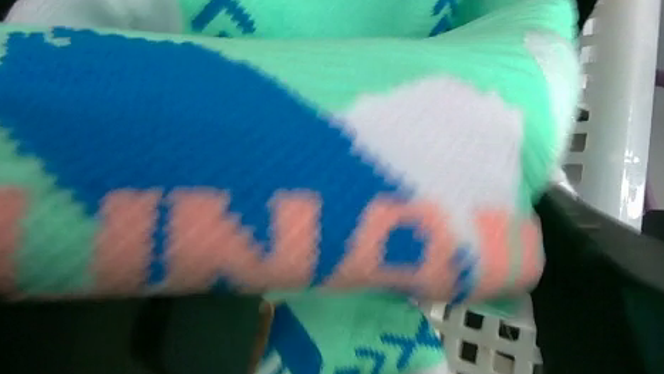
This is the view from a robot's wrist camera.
[INFO] lateral correction for the white basket at (x=494, y=354): right
[INFO] end effector lateral offset to the sock at (x=262, y=179) (m; count right as positive): -0.017
